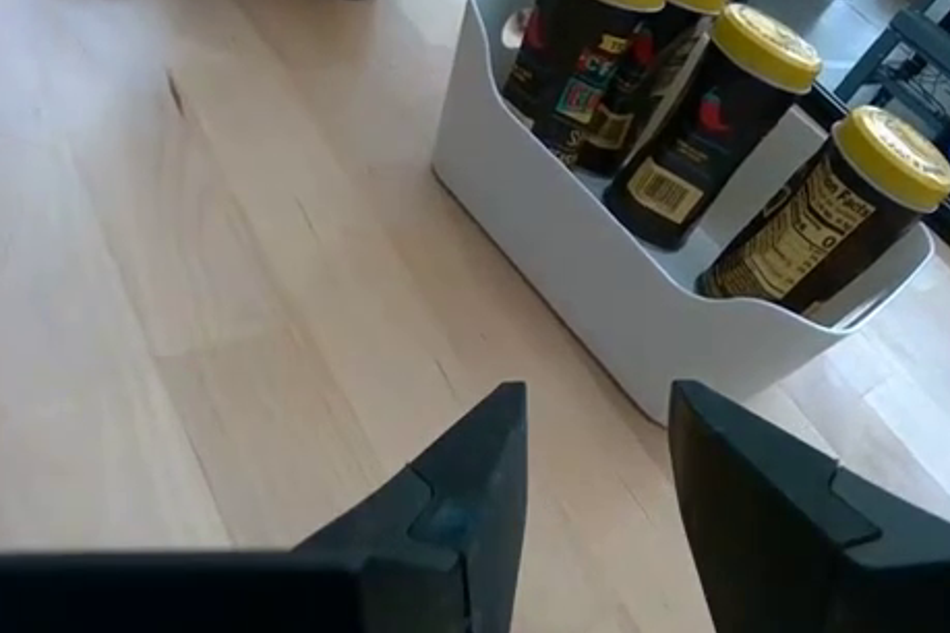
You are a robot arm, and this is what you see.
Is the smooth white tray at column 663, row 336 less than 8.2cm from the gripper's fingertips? no
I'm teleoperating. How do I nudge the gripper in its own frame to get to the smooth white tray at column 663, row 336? right by 3.2cm / down by 4.3cm / forward by 12.8cm
